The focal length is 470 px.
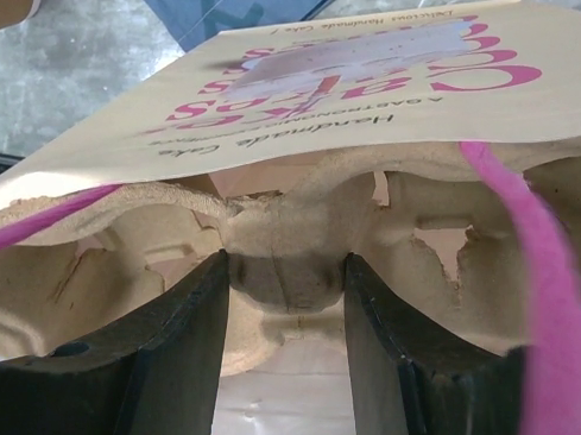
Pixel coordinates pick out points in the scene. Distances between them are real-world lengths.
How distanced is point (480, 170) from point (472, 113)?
15mm

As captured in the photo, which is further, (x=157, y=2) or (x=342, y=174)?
(x=157, y=2)

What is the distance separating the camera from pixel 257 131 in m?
0.129

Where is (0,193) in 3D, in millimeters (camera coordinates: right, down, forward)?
(-81, -7, 132)

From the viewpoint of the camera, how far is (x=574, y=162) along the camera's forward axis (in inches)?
5.17

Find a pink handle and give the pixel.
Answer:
(559,307)

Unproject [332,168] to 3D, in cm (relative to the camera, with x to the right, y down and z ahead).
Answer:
(1.1, -1.3, 12.0)

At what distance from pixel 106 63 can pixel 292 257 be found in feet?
1.074

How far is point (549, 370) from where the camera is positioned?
0.034m

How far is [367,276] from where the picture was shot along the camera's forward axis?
4.69 inches

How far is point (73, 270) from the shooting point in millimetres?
174

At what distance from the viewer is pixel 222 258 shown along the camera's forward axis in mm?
136

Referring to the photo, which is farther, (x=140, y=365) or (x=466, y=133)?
(x=466, y=133)

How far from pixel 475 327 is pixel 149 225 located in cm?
11.8

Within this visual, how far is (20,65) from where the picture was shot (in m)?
0.413

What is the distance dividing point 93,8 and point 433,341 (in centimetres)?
39.1

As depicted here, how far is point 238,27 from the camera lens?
0.344m

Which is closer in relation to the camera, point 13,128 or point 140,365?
point 140,365
